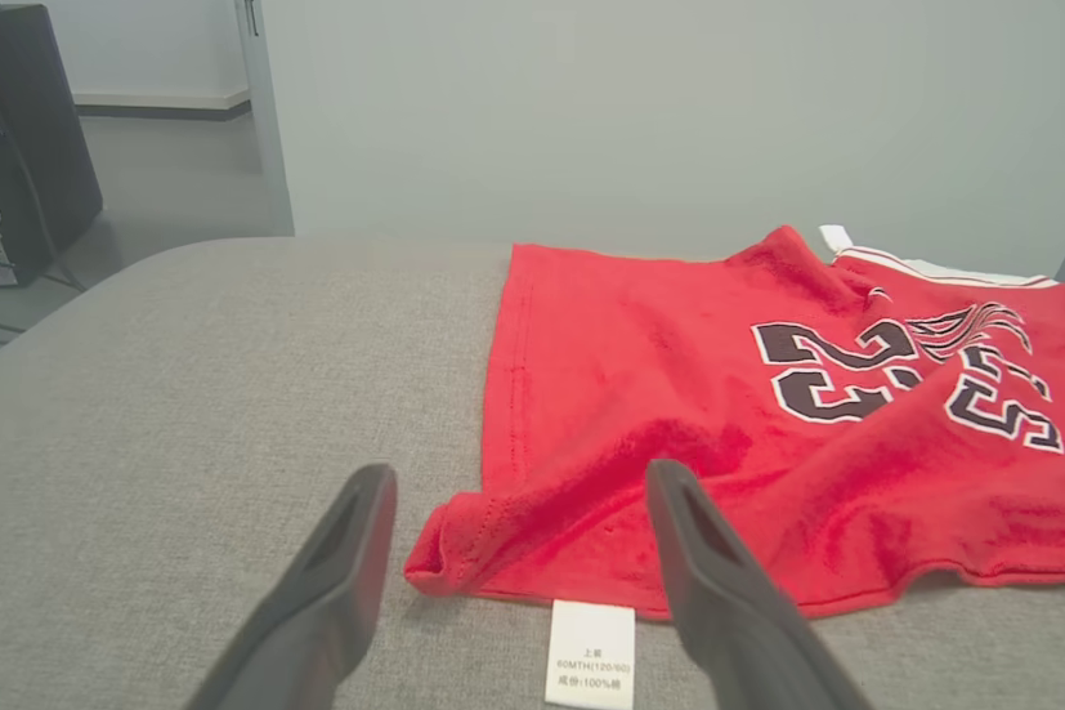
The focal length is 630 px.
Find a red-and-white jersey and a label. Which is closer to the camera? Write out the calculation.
Red-and-white jersey: at (923, 418), depth ≈ 25.1 cm
Label: at (591, 634), depth ≈ 19.6 cm
Compare the depths: 19.6 < 25.1
Closer: label
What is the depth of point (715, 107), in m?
0.659
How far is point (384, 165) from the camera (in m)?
0.710
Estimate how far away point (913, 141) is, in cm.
66.9
